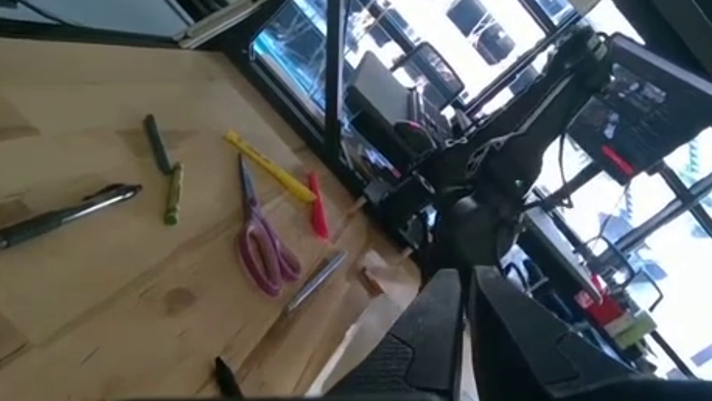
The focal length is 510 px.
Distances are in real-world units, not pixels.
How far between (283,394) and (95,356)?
14.3 cm

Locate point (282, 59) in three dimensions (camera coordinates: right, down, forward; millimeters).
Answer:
(-126, -245, 894)

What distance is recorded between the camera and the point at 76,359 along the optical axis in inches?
11.53

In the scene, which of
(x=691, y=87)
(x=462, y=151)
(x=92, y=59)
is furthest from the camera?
(x=691, y=87)

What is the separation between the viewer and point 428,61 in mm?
3258

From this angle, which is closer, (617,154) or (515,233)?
(515,233)

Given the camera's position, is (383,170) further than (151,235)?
Yes

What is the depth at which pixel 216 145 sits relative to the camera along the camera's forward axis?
571 mm

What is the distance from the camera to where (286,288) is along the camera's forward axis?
1.591ft

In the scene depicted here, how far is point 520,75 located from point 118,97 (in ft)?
9.714

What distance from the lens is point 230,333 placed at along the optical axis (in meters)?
0.393

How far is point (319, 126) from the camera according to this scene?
81.1cm

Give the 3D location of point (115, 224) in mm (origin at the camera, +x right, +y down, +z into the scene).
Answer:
(-171, 17, 381)

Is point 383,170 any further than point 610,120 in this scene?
No

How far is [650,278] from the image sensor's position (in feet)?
10.585

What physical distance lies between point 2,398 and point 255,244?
0.827 ft

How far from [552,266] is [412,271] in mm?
538

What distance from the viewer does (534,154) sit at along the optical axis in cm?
56.5

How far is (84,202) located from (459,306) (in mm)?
349

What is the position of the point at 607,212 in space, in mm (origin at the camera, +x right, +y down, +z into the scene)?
(1714, 79, 3253)

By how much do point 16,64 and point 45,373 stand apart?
0.260 metres

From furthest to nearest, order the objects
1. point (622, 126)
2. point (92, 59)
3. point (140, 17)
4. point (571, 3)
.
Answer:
point (571, 3) → point (622, 126) → point (140, 17) → point (92, 59)

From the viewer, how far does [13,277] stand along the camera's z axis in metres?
0.298
